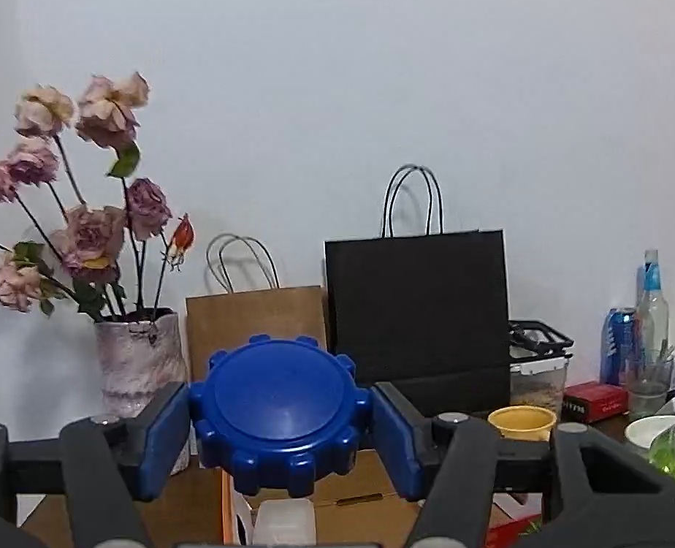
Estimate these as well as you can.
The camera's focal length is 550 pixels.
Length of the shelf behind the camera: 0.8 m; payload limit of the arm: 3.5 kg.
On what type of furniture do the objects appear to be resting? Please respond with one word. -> Table
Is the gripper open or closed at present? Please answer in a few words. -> Closed around an object
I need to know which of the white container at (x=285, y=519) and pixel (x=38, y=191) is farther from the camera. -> Pixel (x=38, y=191) is further.
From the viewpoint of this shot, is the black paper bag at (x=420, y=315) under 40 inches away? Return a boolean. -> True
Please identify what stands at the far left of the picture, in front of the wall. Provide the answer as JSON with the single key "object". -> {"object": "vase of flowers"}
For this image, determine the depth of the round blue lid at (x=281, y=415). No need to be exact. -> Estimated at 6 inches.
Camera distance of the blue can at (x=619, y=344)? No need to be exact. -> About 34 inches.
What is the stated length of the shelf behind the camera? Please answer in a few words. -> 0.8 m
